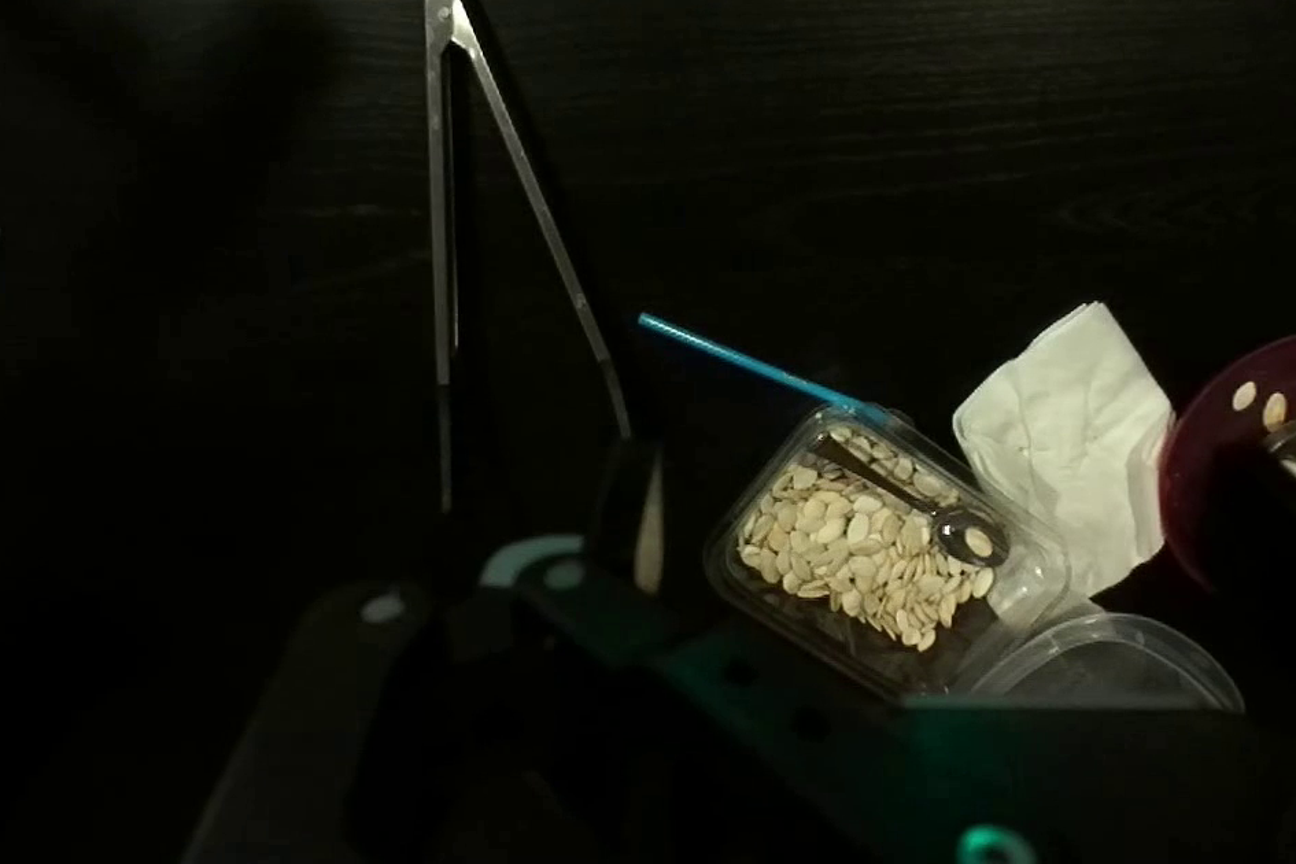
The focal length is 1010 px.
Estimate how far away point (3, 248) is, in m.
0.583
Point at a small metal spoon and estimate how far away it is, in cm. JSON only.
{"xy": [952, 519], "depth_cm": 60.3}
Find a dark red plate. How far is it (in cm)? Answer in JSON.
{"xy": [1293, 365], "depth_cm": 58.5}
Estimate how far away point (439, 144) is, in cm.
54.6
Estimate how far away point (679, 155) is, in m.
0.557
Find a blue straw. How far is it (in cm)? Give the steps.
Location: (653, 324)
Opposite edges: (639, 319), (886, 419)
Span in pixels = √((886 - 639)² + (419 - 319)²) = 266 px
Physical span ≈ 15.7 cm
Distance from the camera = focal length · physical span / span in pixels = 1010 · 15.7 / 266 = 59.6 cm
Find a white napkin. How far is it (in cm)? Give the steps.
Location: (1062, 423)
Opposite edges: (1020, 504), (1162, 392)
Span in pixels = √((1162 - 1020)² + (504 - 392)²) = 181 px
Physical span ≈ 10.6 cm
Distance from the camera = focal length · physical span / span in pixels = 1010 · 10.6 / 181 = 59.1 cm
